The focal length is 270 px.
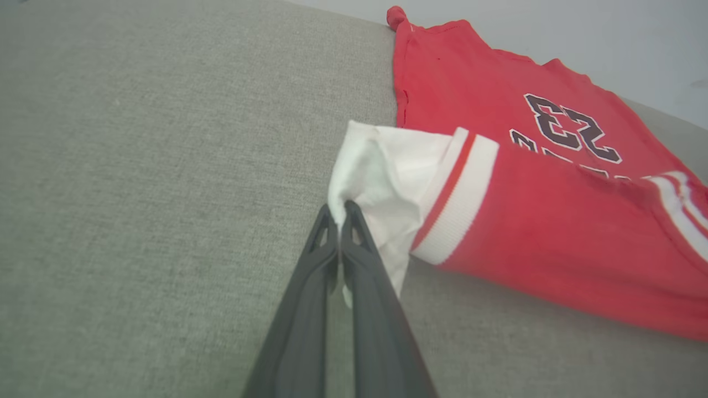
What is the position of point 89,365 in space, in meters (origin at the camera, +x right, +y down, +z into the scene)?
(-0.108, 0.072, 0.104)

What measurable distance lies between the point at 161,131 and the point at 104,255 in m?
0.081

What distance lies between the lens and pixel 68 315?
111 mm

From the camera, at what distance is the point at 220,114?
0.185 m

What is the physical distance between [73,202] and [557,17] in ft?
2.337

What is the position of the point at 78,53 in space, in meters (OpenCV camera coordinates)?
(-0.216, -0.108, 0.201)

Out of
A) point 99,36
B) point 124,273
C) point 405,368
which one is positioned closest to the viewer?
point 405,368

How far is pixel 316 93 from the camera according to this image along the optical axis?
0.713ft

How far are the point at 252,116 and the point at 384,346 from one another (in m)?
0.176

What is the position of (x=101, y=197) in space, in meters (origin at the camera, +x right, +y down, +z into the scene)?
(-0.133, 0.004, 0.138)

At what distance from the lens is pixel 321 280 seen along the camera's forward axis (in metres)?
0.071

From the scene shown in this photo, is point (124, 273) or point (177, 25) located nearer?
point (124, 273)

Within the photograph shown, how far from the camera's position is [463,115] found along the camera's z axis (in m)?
0.238

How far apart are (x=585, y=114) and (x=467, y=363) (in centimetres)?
31.7

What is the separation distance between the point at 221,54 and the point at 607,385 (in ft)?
1.145

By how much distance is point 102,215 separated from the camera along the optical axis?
5.27 inches

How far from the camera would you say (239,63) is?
22.2cm

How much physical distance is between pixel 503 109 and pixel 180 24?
32.0 cm

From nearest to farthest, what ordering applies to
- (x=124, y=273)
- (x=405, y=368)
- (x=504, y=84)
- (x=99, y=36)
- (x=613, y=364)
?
(x=405, y=368)
(x=124, y=273)
(x=613, y=364)
(x=99, y=36)
(x=504, y=84)

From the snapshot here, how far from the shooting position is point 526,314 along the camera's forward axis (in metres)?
0.150

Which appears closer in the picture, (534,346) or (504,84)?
(534,346)

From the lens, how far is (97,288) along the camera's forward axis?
118 mm

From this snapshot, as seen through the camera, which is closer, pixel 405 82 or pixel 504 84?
pixel 405 82
